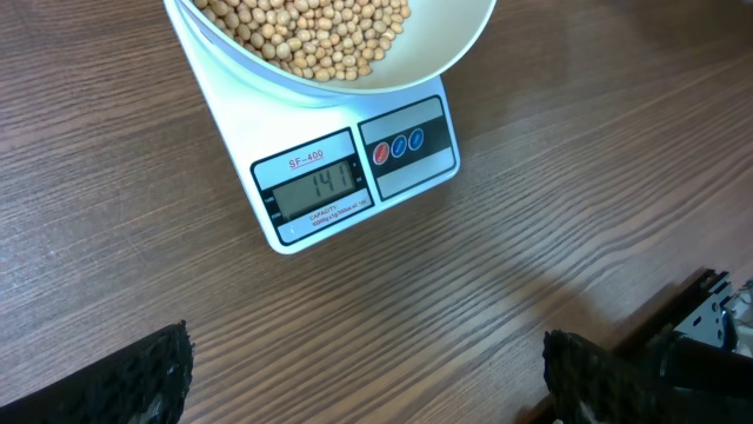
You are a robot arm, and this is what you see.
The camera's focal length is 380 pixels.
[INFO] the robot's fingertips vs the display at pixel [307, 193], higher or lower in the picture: Lower
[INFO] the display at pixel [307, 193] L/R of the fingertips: Left
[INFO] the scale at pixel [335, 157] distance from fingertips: 17 centimetres
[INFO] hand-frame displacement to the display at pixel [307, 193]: Left by 4 centimetres, then down by 2 centimetres, then forward by 15 centimetres
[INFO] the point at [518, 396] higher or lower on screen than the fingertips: Lower
